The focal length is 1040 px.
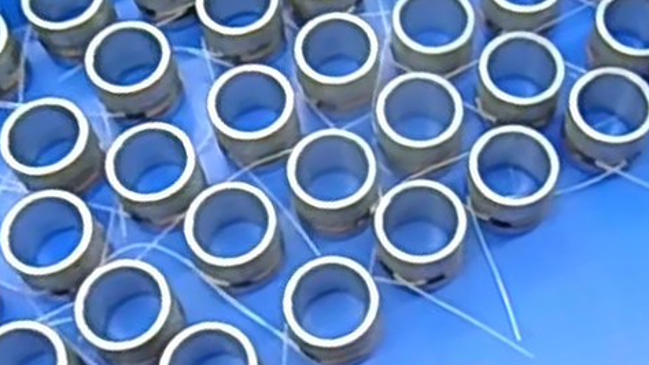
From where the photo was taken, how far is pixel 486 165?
0.31 metres

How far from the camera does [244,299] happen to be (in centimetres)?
29.3

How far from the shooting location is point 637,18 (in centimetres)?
32.1

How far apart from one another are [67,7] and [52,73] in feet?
0.08

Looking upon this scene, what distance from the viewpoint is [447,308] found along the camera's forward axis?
28.8cm

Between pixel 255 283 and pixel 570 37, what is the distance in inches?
5.09

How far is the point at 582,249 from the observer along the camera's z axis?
0.30m

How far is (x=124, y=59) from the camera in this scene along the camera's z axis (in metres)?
0.33

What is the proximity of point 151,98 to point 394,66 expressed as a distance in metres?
0.07

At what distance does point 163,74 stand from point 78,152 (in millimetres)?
34

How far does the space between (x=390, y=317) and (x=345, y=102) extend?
0.07 meters

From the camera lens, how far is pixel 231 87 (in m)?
0.32

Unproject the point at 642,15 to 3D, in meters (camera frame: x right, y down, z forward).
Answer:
(0.100, -0.052, 0.320)

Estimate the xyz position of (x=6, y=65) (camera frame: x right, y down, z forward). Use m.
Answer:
(-0.097, -0.036, 0.324)

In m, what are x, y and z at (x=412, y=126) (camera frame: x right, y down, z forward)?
(0.027, -0.017, 0.314)

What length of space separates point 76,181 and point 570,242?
0.14 metres

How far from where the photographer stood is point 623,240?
0.30 meters

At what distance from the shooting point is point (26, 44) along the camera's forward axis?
13.28 inches
